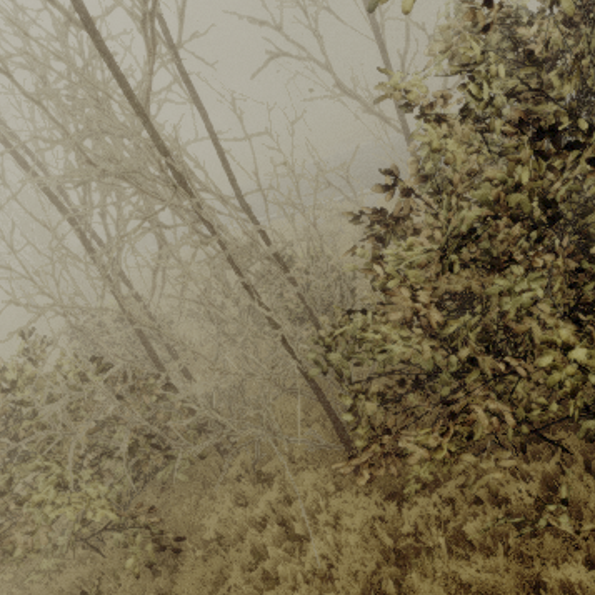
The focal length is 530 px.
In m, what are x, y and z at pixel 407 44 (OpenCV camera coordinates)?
(1.93, -4.45, 9.08)

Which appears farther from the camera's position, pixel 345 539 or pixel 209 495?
pixel 209 495

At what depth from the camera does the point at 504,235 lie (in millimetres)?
4133

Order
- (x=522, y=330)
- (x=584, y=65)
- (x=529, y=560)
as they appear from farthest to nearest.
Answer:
(x=529, y=560), (x=584, y=65), (x=522, y=330)

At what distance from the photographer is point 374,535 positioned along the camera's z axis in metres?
6.39

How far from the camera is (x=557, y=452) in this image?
20.4ft

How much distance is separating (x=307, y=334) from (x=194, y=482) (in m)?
3.07

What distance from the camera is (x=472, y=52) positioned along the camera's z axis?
11.5 ft

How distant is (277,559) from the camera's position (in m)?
6.82

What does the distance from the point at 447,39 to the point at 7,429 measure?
626cm

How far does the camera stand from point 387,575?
5.92m

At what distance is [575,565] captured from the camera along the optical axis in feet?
15.7

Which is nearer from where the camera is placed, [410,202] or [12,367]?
[410,202]

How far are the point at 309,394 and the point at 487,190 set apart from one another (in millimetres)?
4545

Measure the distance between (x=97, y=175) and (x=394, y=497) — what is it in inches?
219

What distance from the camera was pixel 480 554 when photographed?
574 cm

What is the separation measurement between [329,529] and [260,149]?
1349 inches

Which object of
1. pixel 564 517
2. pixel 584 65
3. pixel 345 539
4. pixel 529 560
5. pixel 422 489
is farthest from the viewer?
pixel 422 489

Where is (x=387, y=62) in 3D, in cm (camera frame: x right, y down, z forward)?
(155, -406, 896)

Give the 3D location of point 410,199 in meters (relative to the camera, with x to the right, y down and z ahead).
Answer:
(1.21, -1.06, 5.59)

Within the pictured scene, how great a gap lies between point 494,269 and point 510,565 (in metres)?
2.85

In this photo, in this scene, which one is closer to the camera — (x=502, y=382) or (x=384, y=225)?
(x=384, y=225)
